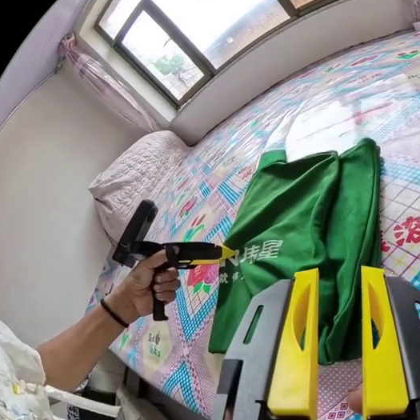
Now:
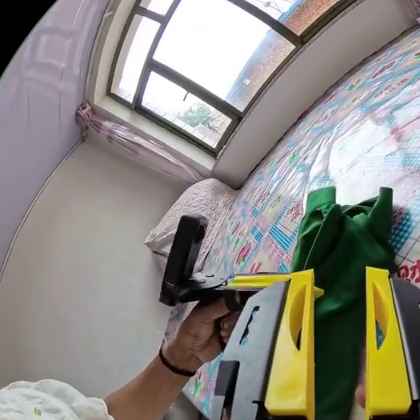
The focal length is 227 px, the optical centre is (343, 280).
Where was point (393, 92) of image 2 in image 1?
[365, 82]
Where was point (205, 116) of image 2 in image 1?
[177, 66]
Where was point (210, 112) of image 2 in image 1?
[183, 63]
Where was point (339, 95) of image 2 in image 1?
[316, 74]
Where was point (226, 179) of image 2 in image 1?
[182, 134]
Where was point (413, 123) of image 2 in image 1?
[374, 111]
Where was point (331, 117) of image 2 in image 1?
[302, 92]
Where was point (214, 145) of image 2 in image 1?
[178, 97]
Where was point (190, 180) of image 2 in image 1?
[146, 129]
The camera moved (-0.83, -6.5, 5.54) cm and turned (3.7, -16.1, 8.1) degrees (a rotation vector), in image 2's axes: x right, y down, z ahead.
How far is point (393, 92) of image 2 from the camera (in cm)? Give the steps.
In image 1: (365, 82)
Lens distortion: too large to triangulate
Depth by eye: about 65.5 cm
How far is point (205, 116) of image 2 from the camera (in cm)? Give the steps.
In image 1: (177, 66)
Lens distortion: too large to triangulate
Depth by eye: about 180.7 cm
